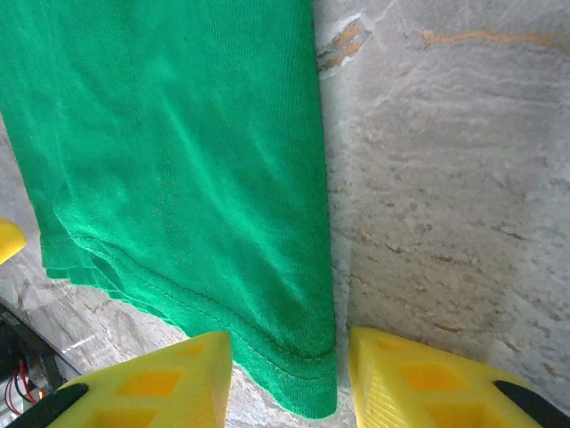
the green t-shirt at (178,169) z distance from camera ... 4.3 in
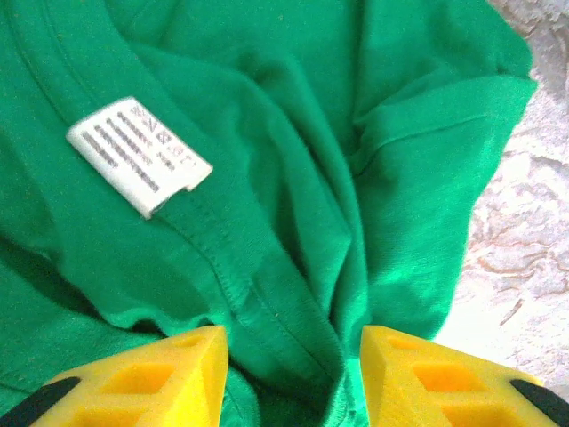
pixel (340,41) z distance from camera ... 6.3 in
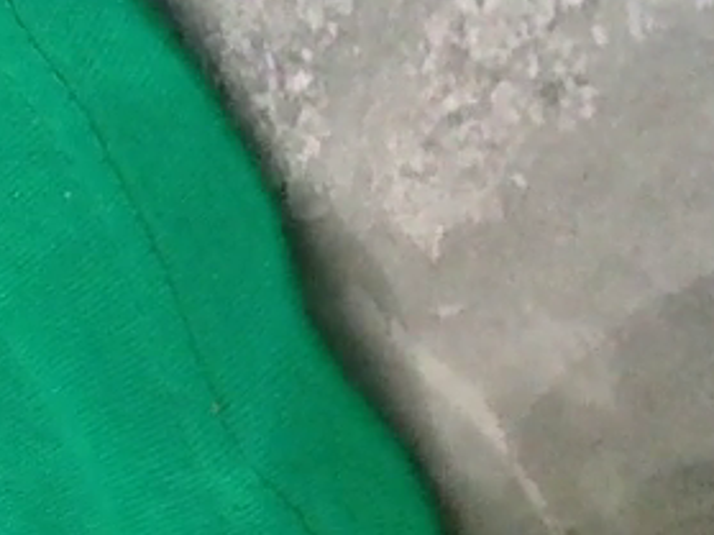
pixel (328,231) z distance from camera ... 3.4 in
